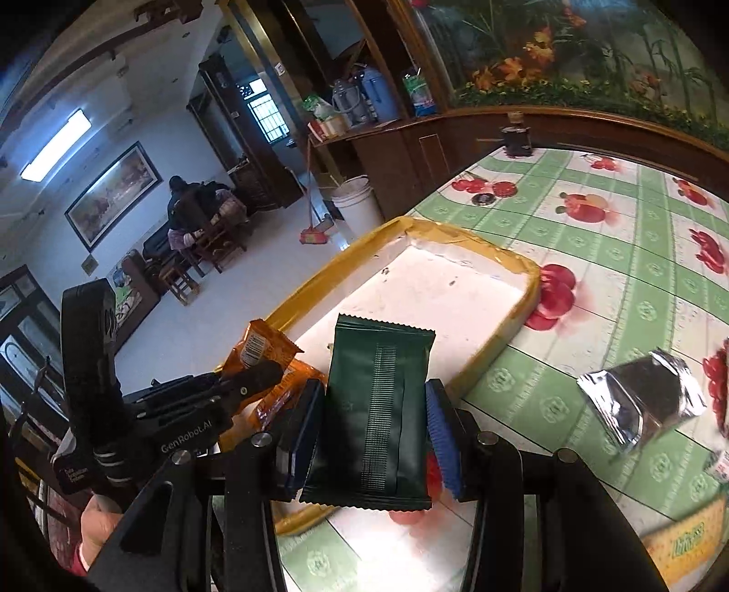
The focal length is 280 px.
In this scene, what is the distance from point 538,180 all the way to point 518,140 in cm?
14.1

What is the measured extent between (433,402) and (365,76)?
1.736 meters

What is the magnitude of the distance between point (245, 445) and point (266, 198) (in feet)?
13.571

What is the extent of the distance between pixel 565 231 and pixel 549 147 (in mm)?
342

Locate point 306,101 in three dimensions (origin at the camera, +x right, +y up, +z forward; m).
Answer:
(-0.449, 1.465, 1.489)

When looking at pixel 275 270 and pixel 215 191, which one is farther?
pixel 215 191

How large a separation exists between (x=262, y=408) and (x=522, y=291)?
0.262 m

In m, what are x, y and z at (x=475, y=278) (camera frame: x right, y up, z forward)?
(0.104, 0.035, 0.266)

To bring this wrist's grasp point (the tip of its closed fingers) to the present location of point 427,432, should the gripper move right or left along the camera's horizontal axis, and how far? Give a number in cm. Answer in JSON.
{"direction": "right", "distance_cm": 2.1}

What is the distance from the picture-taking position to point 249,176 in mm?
3396

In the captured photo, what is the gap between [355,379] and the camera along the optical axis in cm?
12.3

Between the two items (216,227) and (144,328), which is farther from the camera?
(144,328)

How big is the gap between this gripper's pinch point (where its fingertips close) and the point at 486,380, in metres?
0.110

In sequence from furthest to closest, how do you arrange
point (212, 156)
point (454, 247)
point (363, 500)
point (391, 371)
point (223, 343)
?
1. point (212, 156)
2. point (223, 343)
3. point (454, 247)
4. point (391, 371)
5. point (363, 500)

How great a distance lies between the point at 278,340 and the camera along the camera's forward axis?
0.205 m

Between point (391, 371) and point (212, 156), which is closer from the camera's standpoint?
point (391, 371)

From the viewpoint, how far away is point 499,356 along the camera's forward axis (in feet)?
0.672

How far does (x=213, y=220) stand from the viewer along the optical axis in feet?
8.757

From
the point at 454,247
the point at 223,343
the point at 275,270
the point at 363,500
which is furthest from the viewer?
the point at 275,270

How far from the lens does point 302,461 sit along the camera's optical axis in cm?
7.2

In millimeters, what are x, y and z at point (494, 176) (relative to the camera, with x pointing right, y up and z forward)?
(212, 238, 411)

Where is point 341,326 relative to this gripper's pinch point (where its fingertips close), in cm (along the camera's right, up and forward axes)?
(-1.7, 3.0, 1.3)

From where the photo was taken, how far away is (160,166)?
125.37 inches

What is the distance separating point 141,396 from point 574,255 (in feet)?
1.356

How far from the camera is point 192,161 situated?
3.515 metres

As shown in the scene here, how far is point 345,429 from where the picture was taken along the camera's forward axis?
0.107 metres

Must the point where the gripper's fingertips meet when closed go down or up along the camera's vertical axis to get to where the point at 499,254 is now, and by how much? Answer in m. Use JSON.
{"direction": "up", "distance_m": 0.091}
